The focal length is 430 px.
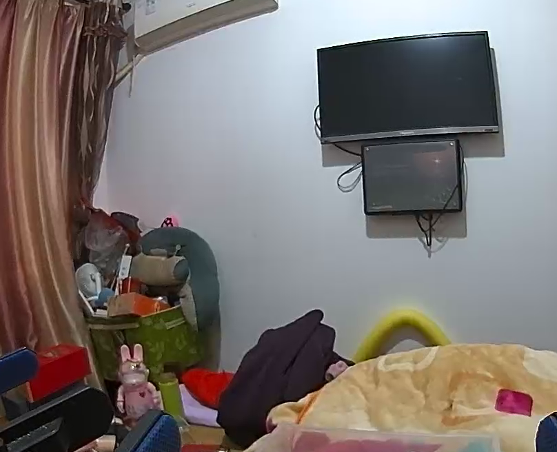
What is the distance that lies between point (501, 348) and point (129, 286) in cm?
158.7

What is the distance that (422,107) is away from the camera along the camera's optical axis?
1588mm

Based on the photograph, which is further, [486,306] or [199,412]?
[486,306]

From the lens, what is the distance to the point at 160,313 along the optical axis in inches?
70.80

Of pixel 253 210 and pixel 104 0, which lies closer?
pixel 253 210

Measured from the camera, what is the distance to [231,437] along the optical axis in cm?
106.6

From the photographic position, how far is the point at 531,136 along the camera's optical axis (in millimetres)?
1466

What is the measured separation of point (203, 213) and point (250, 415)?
128.8cm

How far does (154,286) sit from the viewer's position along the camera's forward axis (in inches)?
79.49

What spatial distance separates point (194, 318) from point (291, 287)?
466 mm

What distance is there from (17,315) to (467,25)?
2331 millimetres

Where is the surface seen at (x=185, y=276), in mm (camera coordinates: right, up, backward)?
(-445, -227, -1984)

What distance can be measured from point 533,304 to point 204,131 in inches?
68.17

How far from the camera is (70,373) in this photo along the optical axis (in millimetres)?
1182

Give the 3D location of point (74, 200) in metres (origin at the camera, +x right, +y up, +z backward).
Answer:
(-1.132, 0.180, -2.169)

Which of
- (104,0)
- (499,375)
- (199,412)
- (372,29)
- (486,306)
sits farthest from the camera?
(104,0)

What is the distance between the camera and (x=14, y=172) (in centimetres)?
174.7

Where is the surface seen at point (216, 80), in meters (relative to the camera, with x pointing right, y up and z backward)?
(-0.332, 0.744, -2.090)

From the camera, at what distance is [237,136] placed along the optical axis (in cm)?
204.0

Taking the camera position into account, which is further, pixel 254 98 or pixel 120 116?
pixel 120 116

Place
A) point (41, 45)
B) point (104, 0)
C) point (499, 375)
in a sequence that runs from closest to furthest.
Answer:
point (499, 375)
point (41, 45)
point (104, 0)

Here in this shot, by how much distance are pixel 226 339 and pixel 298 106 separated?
3.865ft

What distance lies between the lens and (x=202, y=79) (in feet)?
6.99
